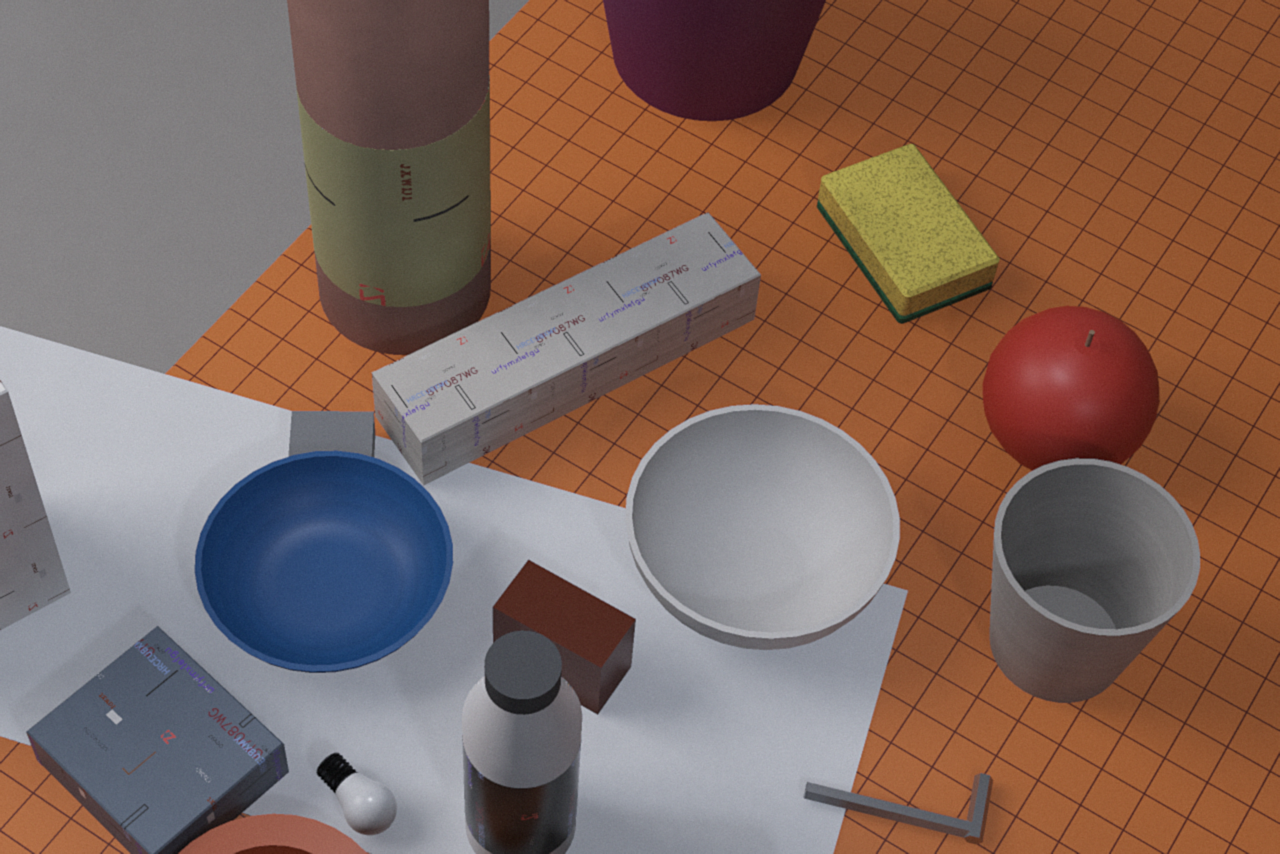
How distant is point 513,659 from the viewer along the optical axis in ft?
2.888

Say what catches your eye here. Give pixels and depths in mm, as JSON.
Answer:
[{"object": "cup", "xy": [1085, 574], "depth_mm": 1067}, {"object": "block", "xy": [572, 628], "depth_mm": 1005}]

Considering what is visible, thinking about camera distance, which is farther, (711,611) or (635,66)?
(635,66)

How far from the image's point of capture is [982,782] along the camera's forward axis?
101.4cm

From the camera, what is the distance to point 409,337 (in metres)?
1.128

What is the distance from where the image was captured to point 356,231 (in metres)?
1.064

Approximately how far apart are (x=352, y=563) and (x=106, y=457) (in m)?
0.136

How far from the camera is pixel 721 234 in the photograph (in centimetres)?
114.3

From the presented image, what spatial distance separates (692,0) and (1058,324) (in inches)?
9.73

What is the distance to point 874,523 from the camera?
106.2 cm

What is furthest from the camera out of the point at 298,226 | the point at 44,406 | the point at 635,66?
the point at 298,226

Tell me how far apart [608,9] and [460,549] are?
0.316 meters

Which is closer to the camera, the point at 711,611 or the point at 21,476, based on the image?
the point at 21,476

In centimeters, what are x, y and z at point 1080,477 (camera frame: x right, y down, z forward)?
(19.8, 2.3, 102.2)

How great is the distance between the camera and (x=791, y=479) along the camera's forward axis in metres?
1.090

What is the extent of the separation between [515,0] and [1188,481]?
49.65 inches

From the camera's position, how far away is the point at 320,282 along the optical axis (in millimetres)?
1133

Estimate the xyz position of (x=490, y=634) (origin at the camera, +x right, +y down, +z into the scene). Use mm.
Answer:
(-69, 96, 1052)
